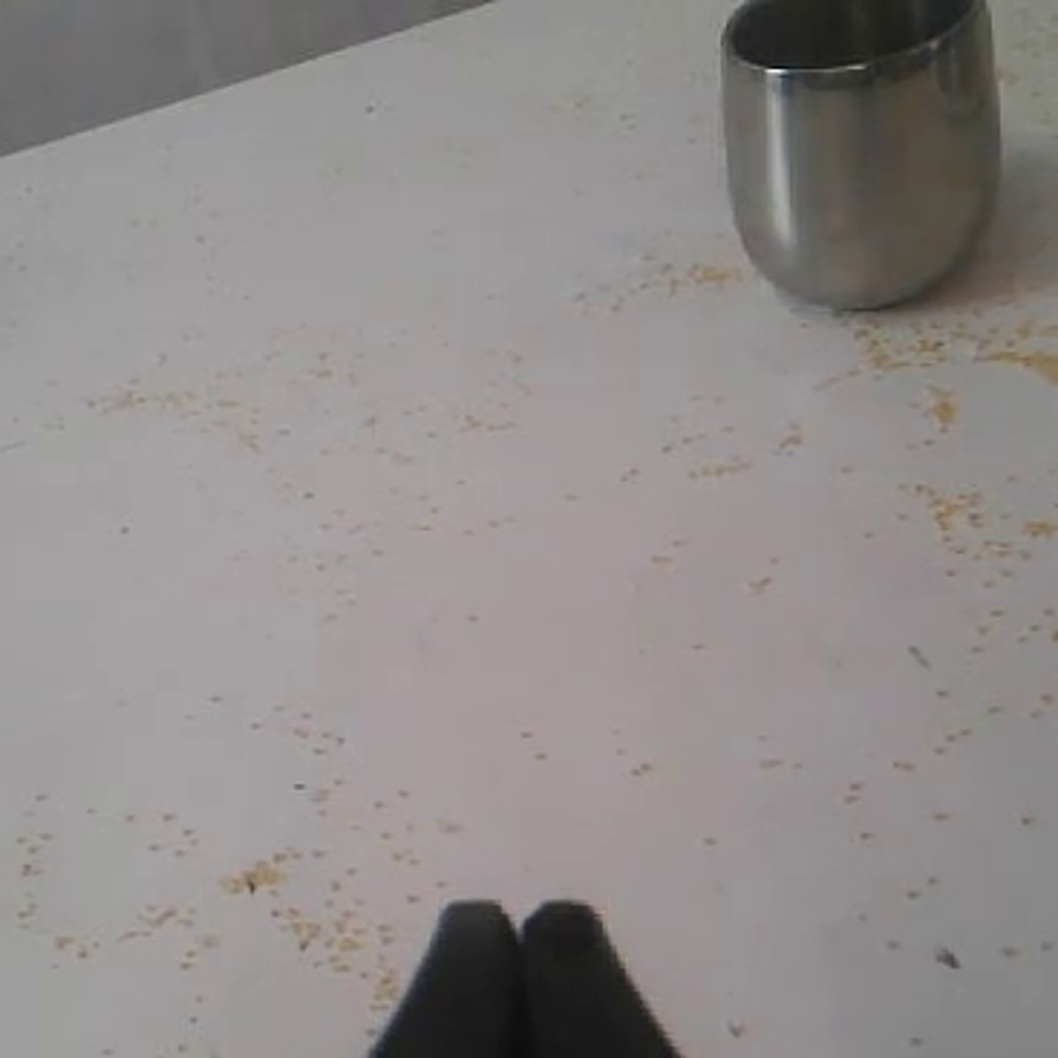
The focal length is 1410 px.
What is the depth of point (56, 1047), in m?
0.287
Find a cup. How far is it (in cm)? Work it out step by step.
Pixel: (863, 113)
Endpoints: (727, 154), (998, 154)
Span in pixels = 998 − 727 = 271 px
True span ≈ 7.1 cm
Depth = focal length × true span ÷ span in pixels = 1410 × 7.1 ÷ 271 = 36.9 cm
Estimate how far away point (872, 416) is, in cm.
37.3
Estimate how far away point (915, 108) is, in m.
0.358
